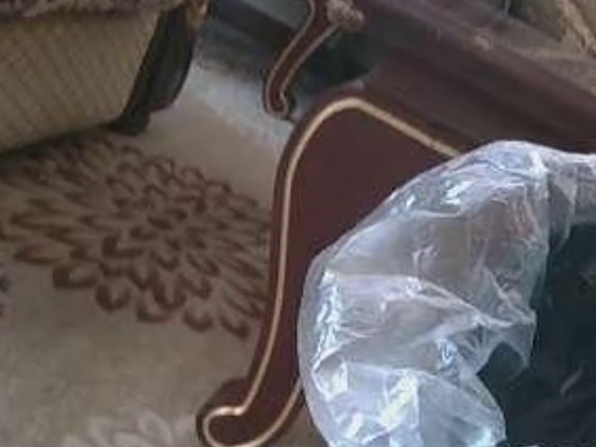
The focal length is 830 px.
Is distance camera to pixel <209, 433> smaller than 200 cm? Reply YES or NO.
YES

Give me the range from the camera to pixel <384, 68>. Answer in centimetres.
73 cm

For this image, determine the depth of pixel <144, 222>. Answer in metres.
1.30 m

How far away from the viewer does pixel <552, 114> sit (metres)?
0.68 m

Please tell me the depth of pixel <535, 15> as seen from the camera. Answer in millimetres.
1882 mm

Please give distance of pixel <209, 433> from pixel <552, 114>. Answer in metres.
0.48 m

